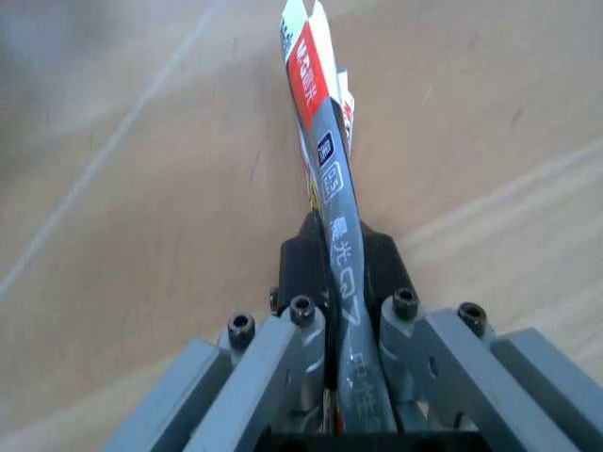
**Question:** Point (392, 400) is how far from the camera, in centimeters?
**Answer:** 9.0 cm

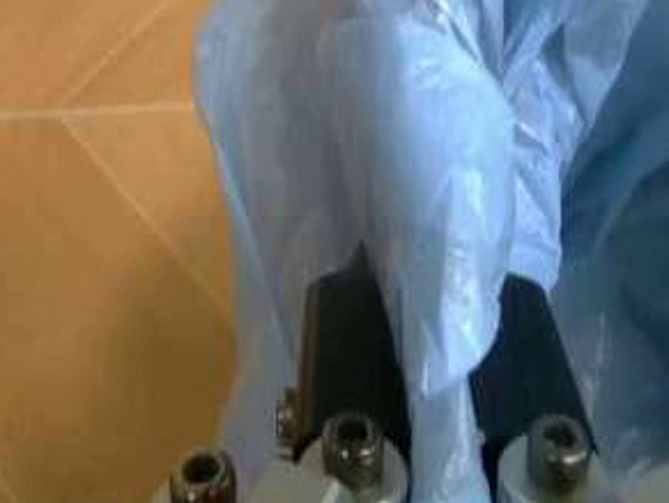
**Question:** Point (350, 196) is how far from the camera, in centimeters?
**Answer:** 11.4 cm

